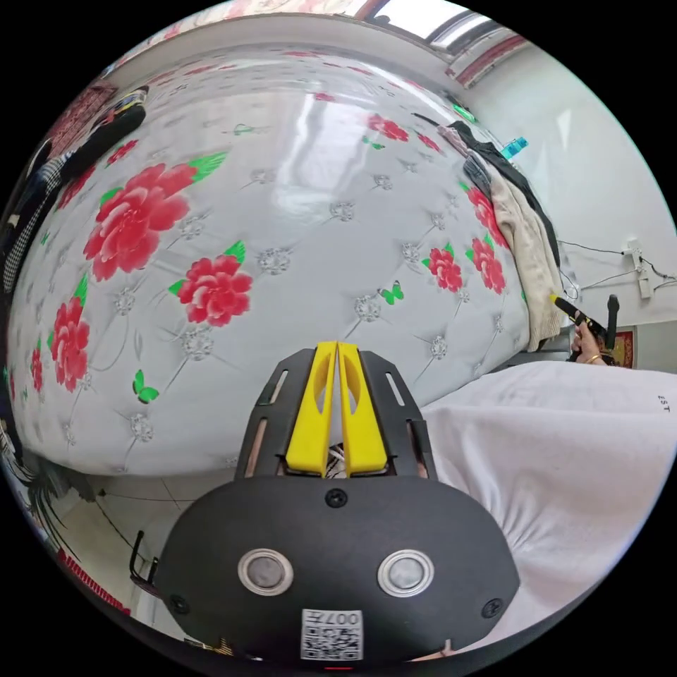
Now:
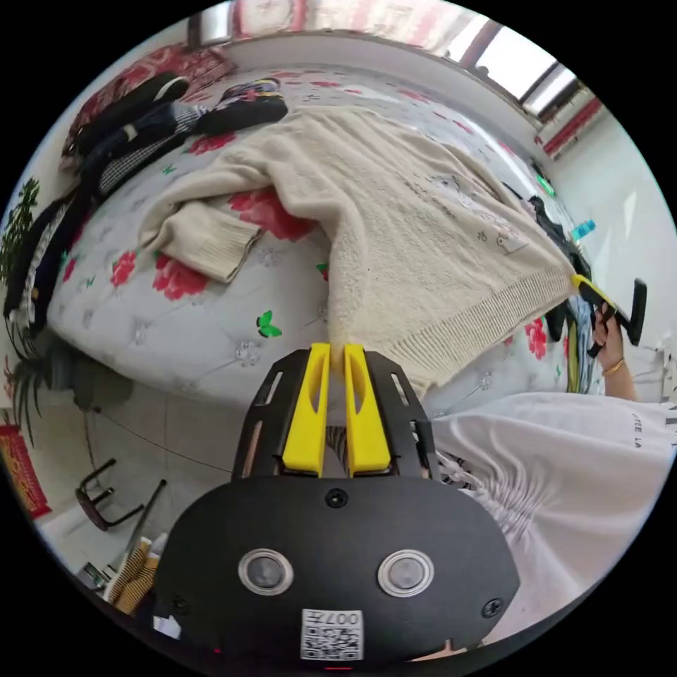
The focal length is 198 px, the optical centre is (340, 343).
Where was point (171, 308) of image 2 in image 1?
[75, 400]
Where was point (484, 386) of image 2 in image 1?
[438, 354]
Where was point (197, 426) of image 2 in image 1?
hidden
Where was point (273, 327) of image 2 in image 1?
[151, 388]
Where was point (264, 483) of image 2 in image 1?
on the gripper
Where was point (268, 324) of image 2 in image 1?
[145, 386]
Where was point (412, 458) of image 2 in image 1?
on the gripper
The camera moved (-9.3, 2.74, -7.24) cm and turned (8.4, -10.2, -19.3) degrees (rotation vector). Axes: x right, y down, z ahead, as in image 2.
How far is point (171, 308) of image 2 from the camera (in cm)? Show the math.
In image 1: (75, 400)
Lens distortion: too large to triangulate
Estimated depth ≈ 22.9 cm
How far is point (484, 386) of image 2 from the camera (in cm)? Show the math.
In image 1: (438, 354)
Lens distortion: too large to triangulate
Estimated depth ≈ 30.1 cm
